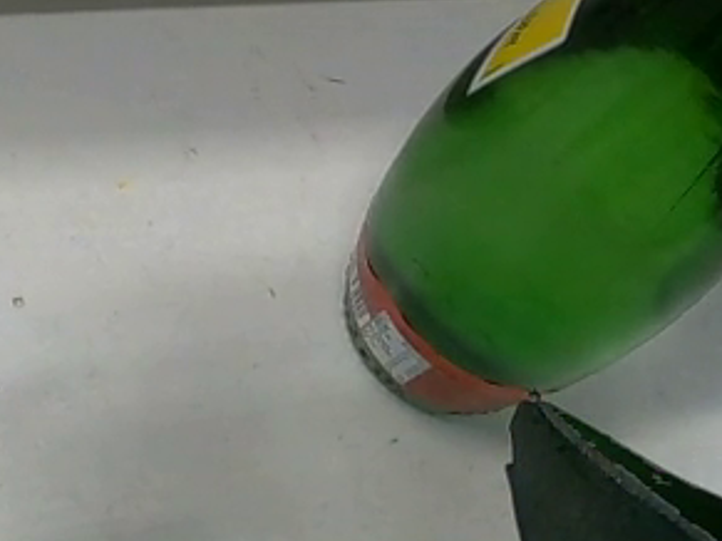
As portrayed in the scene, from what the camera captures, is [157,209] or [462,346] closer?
[462,346]

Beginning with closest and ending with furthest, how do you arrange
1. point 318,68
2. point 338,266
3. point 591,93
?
point 591,93 < point 338,266 < point 318,68

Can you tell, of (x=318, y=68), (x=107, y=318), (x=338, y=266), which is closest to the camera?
(x=107, y=318)

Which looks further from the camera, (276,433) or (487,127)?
(276,433)

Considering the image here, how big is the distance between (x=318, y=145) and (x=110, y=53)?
0.213 feet

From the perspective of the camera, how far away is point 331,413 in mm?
249

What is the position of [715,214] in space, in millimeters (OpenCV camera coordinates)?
(60, -9, 170)

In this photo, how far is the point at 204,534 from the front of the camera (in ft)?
0.744

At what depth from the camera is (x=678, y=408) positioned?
28.2 cm

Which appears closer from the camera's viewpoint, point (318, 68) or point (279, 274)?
point (279, 274)

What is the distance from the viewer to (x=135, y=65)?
0.896 feet

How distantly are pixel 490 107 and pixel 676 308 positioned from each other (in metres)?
0.053

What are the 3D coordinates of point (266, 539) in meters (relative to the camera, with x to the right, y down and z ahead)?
(-0.023, 0.065, 0.231)

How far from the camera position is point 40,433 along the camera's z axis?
0.735 ft

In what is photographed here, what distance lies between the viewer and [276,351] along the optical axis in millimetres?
251

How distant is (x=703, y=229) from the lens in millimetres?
172

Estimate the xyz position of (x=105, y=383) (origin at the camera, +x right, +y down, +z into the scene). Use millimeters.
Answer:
(-63, 28, 234)

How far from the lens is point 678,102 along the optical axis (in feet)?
0.518

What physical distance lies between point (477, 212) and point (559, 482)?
0.072m

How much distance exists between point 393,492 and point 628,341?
77 mm

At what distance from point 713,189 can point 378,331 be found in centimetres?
9.0

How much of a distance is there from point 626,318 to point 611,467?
7.9 centimetres

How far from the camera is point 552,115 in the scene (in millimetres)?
171
